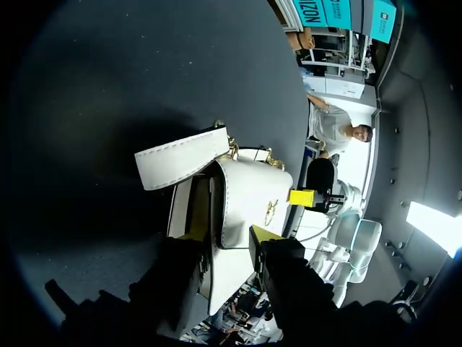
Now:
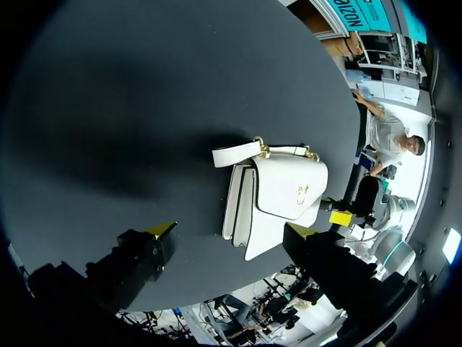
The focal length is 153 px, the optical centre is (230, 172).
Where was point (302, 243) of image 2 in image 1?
on the gripper
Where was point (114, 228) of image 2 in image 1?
out of view
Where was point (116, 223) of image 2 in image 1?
out of view
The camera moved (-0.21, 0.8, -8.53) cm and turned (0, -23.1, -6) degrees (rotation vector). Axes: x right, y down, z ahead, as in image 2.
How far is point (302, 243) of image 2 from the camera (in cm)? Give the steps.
Same point in image 1: it moves with the camera, so can't triangulate
Depth by eye ~ 7.6 cm
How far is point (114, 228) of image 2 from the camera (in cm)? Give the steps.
Same point in image 1: out of view, so can't triangulate
Depth by eye ~ 13.6 cm
